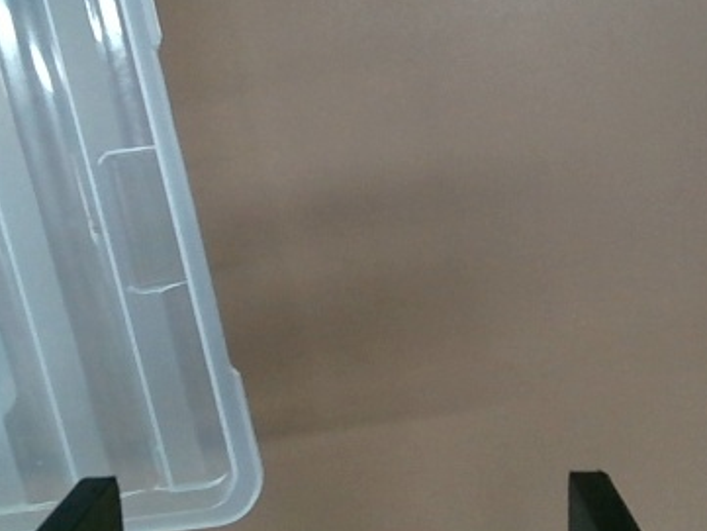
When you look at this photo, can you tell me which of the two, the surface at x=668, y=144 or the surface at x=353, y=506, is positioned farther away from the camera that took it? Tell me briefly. The surface at x=353, y=506.
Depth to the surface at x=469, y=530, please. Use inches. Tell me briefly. Roughly 26.9 inches.
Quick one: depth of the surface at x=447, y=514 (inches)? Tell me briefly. Approximately 26.8 inches.
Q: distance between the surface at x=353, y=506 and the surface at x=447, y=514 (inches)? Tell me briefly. Estimated: 3.3 inches.
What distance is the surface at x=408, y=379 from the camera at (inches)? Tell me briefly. It's about 25.5 inches away.
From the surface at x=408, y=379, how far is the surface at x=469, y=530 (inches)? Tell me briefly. 6.0 inches
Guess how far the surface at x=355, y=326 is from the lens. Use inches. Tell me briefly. I'd say 25.2 inches.
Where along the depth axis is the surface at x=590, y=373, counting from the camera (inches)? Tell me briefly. About 24.8 inches from the camera.
